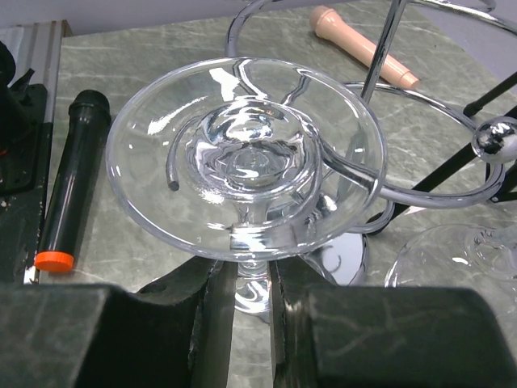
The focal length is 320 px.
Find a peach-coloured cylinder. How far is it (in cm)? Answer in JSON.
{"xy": [327, 24], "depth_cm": 55.3}
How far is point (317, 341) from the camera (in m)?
0.033
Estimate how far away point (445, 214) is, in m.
0.376
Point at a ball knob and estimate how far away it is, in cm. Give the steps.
Position in the image: (494, 141)
Endpoints: (494, 118), (494, 163)
Apparent span = 163 − 118 = 45 px
Real span ≈ 1.4 cm
Distance from the camera = focal length × real span / apparent span = 320 × 1.4 / 45 = 10.0 cm
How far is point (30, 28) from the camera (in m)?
0.574
